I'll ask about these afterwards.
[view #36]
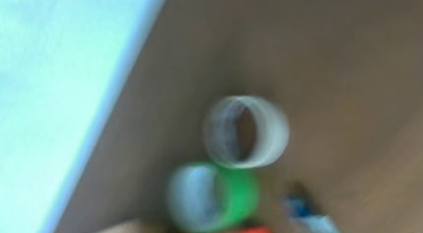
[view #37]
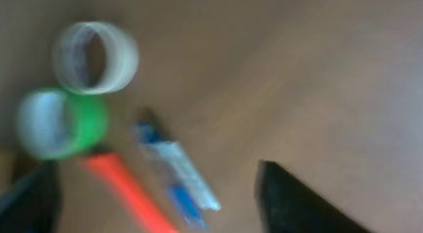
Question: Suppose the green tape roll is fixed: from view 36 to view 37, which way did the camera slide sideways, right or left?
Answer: right

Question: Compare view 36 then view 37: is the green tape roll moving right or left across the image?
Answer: left

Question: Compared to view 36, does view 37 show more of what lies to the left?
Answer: no

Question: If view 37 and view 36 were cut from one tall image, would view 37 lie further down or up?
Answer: down

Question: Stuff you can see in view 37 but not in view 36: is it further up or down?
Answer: down

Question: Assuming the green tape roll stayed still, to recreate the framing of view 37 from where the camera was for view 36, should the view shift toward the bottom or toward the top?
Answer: toward the bottom

